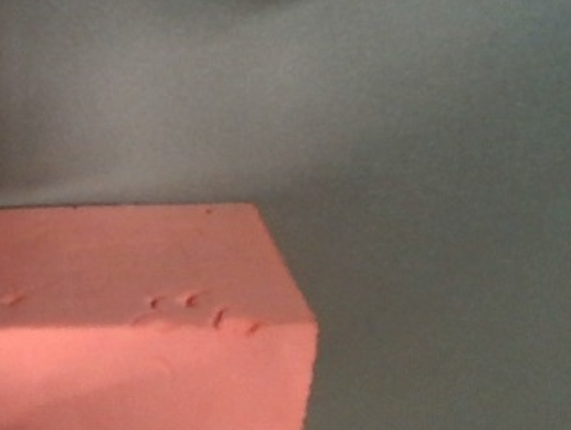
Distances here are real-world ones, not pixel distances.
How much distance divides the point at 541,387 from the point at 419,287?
0.05 m

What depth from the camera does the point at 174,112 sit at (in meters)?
0.16

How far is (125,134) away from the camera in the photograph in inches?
6.28

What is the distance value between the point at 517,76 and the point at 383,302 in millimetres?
62

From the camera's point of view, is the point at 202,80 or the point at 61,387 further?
the point at 202,80

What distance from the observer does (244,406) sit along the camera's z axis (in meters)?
0.12

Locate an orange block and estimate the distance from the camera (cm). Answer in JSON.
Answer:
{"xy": [117, 363], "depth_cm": 11.4}

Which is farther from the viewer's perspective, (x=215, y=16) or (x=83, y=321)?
(x=215, y=16)

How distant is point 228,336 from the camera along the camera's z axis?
11.7 centimetres

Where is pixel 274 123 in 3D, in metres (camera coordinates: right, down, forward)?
(-0.003, -0.021, 0.167)

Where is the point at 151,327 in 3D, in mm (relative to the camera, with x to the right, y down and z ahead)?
(-21, 17, 113)

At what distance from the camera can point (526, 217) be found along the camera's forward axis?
19.1 centimetres

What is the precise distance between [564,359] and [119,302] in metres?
0.14

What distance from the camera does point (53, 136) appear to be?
156mm

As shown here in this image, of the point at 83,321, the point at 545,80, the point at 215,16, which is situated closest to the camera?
the point at 83,321

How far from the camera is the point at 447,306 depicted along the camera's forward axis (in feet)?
0.64

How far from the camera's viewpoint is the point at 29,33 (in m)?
0.15

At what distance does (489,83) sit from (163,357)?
10.4 cm
